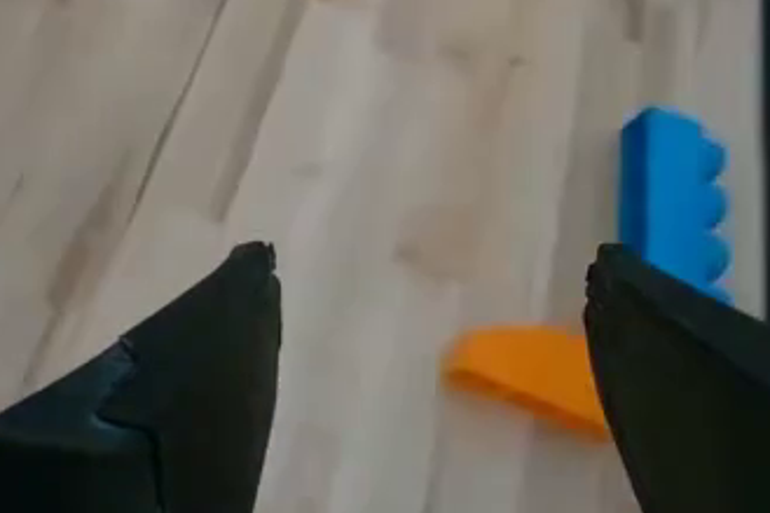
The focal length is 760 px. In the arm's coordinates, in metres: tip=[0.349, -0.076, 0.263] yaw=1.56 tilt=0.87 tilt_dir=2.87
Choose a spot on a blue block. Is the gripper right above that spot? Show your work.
Blue block: at (670, 153)
Spot straight below the gripper: (215, 455)
Error right in the picture ~ 0.244 m
Error up in the picture ~ 0.169 m
Picture right, in the arm's axes = (cos(yaw), sin(yaw)) = (cos(1.56), sin(1.56)) = (0.011, 1.000)
Picture up, in the arm's axes = (-sin(yaw), cos(yaw)) = (-1.000, 0.011)
Move = error right * picture right + error up * picture up = 0.244 * (0.011, 1.000) + 0.169 * (-1.000, 0.011) = (-0.166, 0.246) m
Target = tip + move = (0.349, -0.076) + (-0.166, 0.246) = (0.183, 0.170) m
Length of the move = sqrt((-0.166)**2 + 0.246**2) = 0.297 m
Lined up (within 0.02 m)? 0.297 >= 0.02, so no
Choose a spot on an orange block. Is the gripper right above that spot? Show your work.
Orange block: at (518, 364)
Spot straight below the gripper: (215, 455)
Error right in the picture ~ 0.138 m
Error up in the picture ~ 0.042 m
Picture right, in the arm's axes = (cos(yaw), sin(yaw)) = (cos(1.56), sin(1.56)) = (0.011, 1.000)
Picture up, in the arm's axes = (-sin(yaw), cos(yaw)) = (-1.000, 0.011)
Move = error right * picture right + error up * picture up = 0.138 * (0.011, 1.000) + 0.042 * (-1.000, 0.011) = (-0.040, 0.138) m
Target = tip + move = (0.349, -0.076) + (-0.040, 0.138) = (0.309, 0.062) m
Length of the move = sqrt((-0.040)**2 + 0.138**2) = 0.144 m
Lined up (within 0.02 m)? 0.144 >= 0.02, so no
